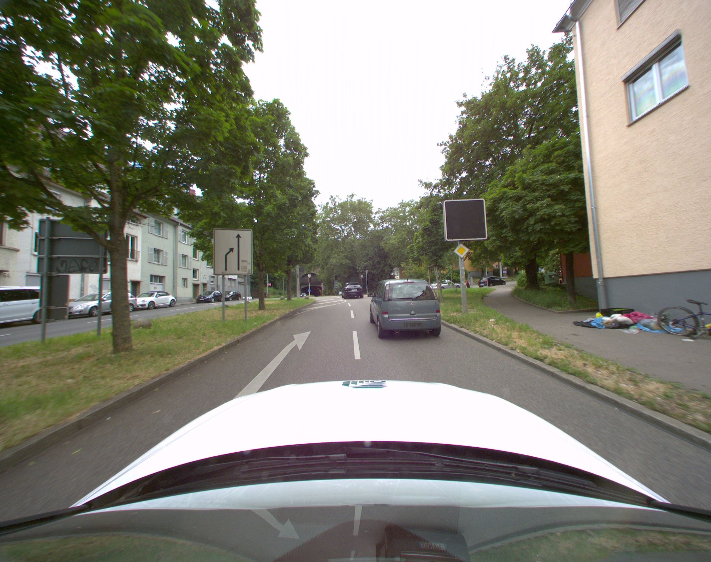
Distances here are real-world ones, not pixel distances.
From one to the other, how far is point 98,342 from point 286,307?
911 cm

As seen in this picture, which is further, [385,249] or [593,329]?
[385,249]

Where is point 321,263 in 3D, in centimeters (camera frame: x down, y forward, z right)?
(-366, 6189, -908)

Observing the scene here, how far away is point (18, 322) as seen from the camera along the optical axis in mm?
13098

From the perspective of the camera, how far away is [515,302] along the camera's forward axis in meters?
13.7

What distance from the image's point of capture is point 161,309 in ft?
70.7

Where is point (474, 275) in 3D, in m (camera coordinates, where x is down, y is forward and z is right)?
(-0.88, 58.04, 24.88)

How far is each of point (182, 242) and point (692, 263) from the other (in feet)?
130

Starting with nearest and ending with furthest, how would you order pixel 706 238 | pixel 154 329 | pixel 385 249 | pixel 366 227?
1. pixel 706 238
2. pixel 154 329
3. pixel 385 249
4. pixel 366 227

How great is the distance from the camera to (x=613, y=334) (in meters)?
6.07

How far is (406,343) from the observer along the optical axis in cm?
643

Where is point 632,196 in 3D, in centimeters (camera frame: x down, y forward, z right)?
(-218, 706, 722)

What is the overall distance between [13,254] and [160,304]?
862 centimetres

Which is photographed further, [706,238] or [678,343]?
[706,238]

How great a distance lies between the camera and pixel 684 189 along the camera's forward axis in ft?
19.4

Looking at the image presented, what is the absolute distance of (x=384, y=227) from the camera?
180 feet

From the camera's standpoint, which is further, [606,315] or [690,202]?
[606,315]

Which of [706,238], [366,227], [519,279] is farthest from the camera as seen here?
[366,227]

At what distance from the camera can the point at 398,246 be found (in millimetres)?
46279

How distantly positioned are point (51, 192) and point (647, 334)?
1241 centimetres

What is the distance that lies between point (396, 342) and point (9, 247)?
2285cm

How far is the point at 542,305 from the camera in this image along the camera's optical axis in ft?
35.6

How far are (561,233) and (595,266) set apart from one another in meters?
2.04
